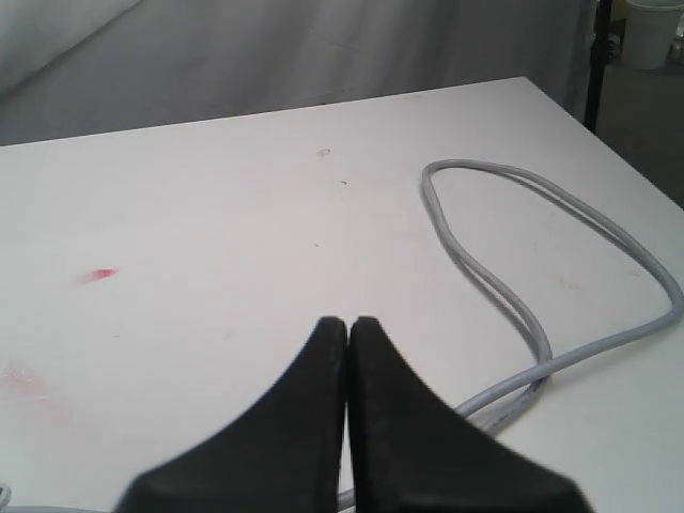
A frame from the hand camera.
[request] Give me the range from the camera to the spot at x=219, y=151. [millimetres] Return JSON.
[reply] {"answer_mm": 584}
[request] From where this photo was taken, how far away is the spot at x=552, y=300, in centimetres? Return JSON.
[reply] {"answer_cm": 36.4}
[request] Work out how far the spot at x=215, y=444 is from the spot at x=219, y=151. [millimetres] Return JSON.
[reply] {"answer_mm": 544}
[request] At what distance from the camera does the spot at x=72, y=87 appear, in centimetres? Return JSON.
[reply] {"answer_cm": 88.7}
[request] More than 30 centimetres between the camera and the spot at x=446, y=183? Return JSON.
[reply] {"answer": true}
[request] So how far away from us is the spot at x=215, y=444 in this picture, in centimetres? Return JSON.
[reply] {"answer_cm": 6.6}
